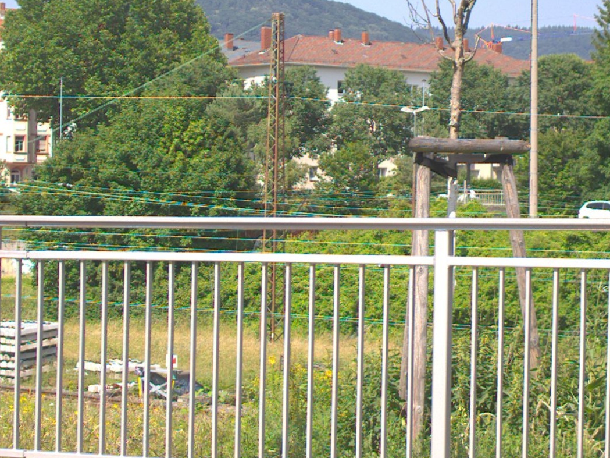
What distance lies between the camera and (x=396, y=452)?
11.1 m

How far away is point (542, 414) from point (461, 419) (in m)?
2.07

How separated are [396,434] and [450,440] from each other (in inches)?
11.6

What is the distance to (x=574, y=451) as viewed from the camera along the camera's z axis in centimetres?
1048

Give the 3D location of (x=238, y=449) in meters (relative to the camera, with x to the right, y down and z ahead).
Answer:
(-0.38, 1.26, 11.51)

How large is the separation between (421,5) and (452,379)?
2.06 meters

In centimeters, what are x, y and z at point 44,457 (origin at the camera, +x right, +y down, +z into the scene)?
(-142, 123, 1085)

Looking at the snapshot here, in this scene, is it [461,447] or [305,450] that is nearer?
[461,447]

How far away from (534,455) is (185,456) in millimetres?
2210

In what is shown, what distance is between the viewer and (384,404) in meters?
11.1

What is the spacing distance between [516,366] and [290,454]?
4.78ft

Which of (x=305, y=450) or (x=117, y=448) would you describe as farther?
(x=117, y=448)

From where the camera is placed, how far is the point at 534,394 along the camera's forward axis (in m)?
10.6

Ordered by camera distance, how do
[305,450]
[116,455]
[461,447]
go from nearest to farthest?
[461,447] → [305,450] → [116,455]

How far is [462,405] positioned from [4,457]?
251 cm

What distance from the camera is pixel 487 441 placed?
33.0ft

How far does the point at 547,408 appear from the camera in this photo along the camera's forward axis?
35.9 ft

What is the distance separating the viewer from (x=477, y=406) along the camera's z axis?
35.1ft

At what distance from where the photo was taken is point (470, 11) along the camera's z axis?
36.0 ft

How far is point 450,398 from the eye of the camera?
36.1 feet

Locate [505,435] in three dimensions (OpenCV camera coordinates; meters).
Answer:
(1.08, 1.10, 10.74)

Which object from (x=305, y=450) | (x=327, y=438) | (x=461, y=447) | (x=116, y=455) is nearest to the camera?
(x=461, y=447)

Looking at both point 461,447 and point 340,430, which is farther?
point 340,430
